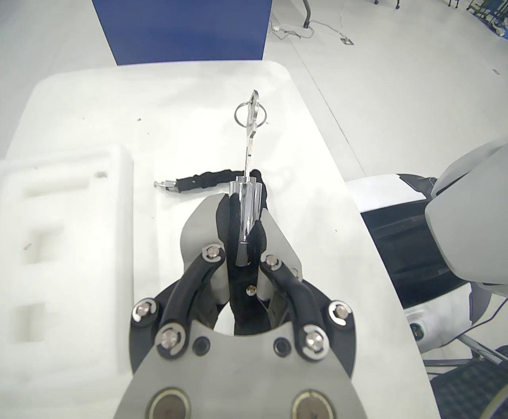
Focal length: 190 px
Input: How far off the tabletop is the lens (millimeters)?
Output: 272 millimeters
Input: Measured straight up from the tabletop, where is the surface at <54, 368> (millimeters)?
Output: 26 millimeters
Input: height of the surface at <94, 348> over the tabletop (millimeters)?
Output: 28 millimeters
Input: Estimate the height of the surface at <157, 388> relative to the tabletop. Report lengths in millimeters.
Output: 206 millimeters
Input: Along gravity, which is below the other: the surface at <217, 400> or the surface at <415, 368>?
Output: the surface at <415, 368>
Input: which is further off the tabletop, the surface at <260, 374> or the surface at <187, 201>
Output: the surface at <260, 374>
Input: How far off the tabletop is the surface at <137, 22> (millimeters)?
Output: 64 millimeters
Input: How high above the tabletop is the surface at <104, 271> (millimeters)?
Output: 26 millimeters
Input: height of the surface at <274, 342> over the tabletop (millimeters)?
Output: 204 millimeters
